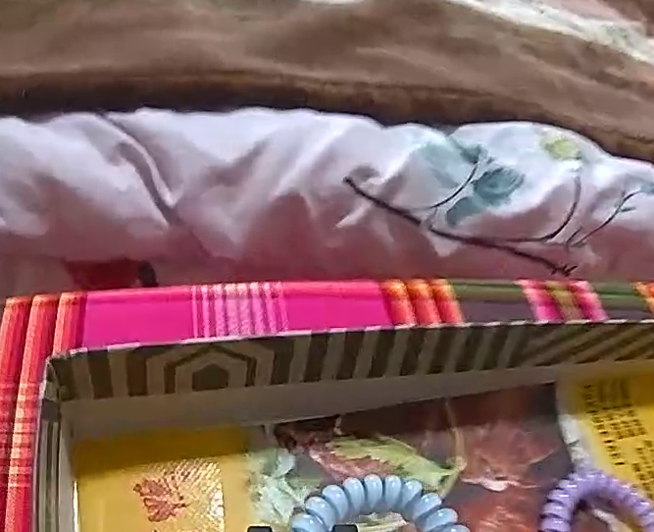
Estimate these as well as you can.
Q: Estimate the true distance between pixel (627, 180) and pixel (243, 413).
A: 43.0 cm
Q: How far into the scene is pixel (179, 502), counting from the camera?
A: 15.5 cm
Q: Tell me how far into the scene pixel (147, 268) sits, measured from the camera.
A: 38.8 cm
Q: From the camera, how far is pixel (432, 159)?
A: 42.5 cm
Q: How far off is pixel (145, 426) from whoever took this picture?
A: 16.5 cm
